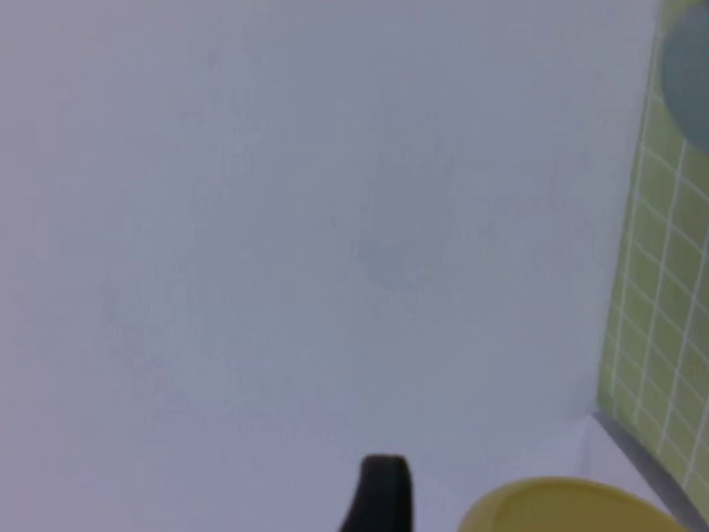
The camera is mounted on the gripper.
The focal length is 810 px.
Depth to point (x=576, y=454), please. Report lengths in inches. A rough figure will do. about 41 in
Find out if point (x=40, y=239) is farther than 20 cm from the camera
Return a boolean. true
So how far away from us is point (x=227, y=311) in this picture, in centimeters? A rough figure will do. about 61 cm
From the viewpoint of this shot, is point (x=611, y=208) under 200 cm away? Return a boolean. true
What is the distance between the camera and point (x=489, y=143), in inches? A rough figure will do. about 24 in
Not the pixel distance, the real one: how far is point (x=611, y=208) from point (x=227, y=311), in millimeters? about 352 mm
